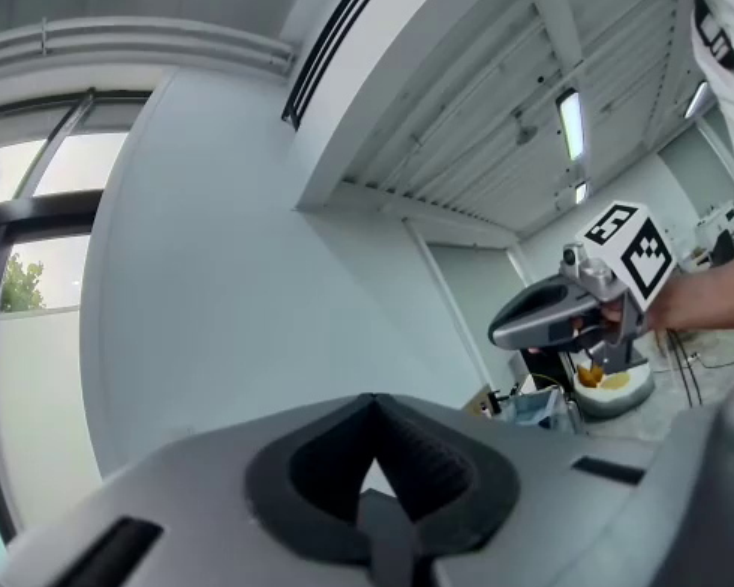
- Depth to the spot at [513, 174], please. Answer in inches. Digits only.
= 93.0
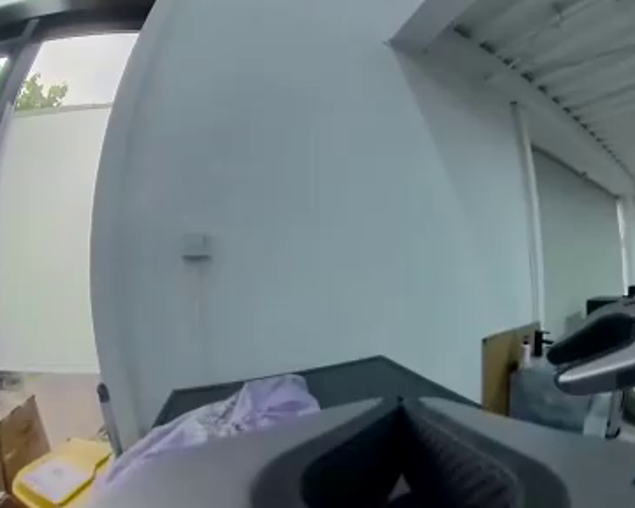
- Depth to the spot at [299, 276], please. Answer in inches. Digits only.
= 39.4
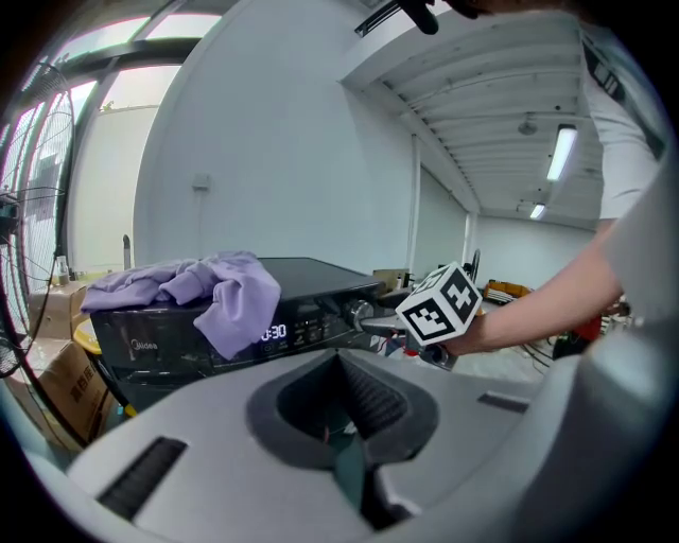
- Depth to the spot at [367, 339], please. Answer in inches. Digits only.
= 15.1
